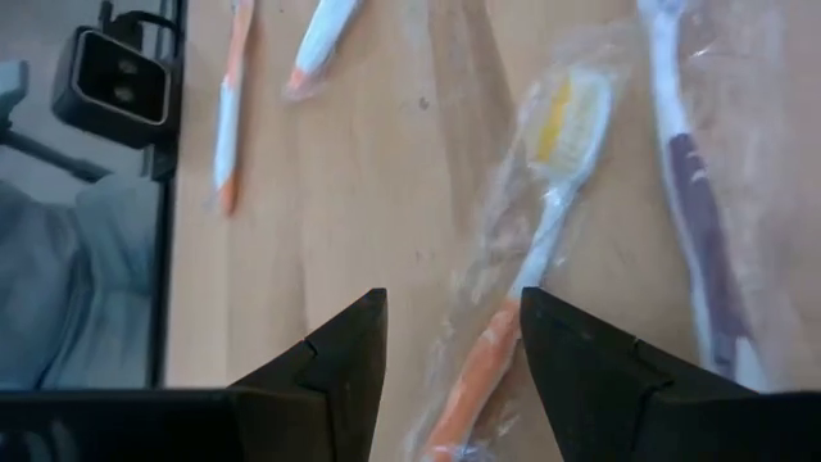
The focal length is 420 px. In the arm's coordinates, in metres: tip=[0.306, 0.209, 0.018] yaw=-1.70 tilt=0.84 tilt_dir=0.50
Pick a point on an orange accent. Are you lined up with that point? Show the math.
Orange accent: at (489, 359)
Going straight down, the gripper lands at: (481, 309)
Offset right in the image ≈ 0.002 m
Offset up in the image ≈ -0.014 m
Image right, in the arm's axes = (cos(yaw), sin(yaw)) = (cos(-1.70), sin(-1.70)) = (-0.129, -0.992)
Image up, in the arm's axes = (-sin(yaw), cos(yaw)) = (0.992, -0.129)
Move = offset right × image right + offset up × image up = 0.002 × (-0.129, -0.992) + (-0.014) × (0.992, -0.129) = (-0.014, 0.000) m
Target = tip + move = (0.306, 0.209) + (-0.014, 0.000) = (0.292, 0.209) m
Length of the move = √((-0.014)² + 0.000²) = 0.014 m
Lined up (within 0.02 m)? 0.014 < 0.02, so yes
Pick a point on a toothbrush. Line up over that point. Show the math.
Toothbrush: at (221, 154)
Going straight down, the gripper lands at: (481, 309)
Offset right in the image ≈ -0.125 m
Offset up in the image ≈ 0.080 m
Image right, in the arm's axes = (cos(yaw), sin(yaw)) = (cos(-1.70), sin(-1.70)) = (-0.129, -0.992)
Image up, in the arm's axes = (-sin(yaw), cos(yaw)) = (0.992, -0.129)
Move = offset right × image right + offset up × image up = -0.125 × (-0.129, -0.992) + 0.080 × (0.992, -0.129) = (0.095, 0.114) m
Target = tip + move = (0.306, 0.209) + (0.095, 0.114) = (0.401, 0.323) m
Length of the move = √(0.095² + 0.114²) = 0.148 m
Lined up before the move (within 0.02 m)? 0.148 ≥ 0.02, so no
